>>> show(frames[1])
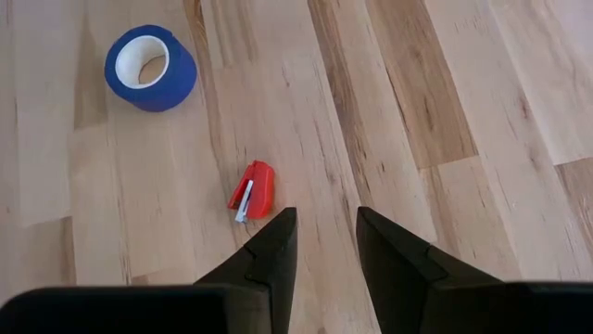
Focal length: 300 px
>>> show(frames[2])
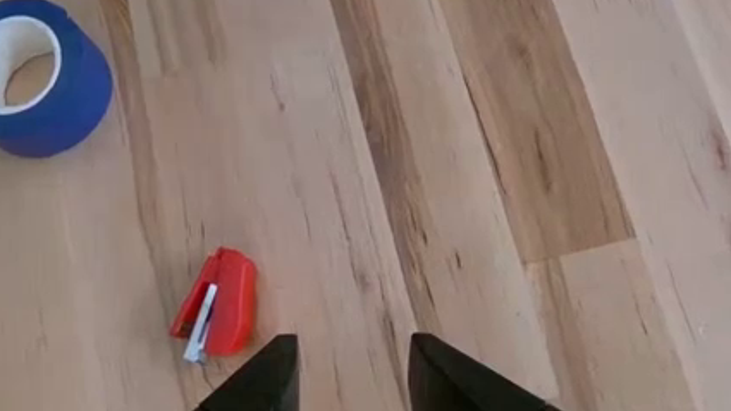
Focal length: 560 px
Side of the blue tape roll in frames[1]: left.
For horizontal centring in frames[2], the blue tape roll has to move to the right.
